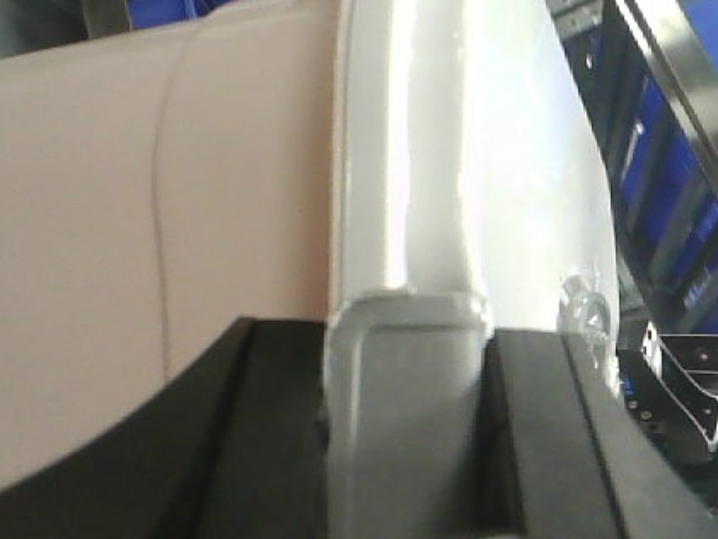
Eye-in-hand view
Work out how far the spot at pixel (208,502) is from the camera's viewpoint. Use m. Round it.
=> 0.08 m
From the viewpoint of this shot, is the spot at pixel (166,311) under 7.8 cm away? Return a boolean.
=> false
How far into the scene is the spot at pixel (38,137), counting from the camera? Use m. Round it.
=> 0.16 m
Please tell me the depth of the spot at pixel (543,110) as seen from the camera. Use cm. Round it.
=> 17 cm
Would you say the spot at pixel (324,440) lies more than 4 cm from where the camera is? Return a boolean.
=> true
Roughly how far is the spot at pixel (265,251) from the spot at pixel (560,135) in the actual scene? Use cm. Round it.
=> 9 cm
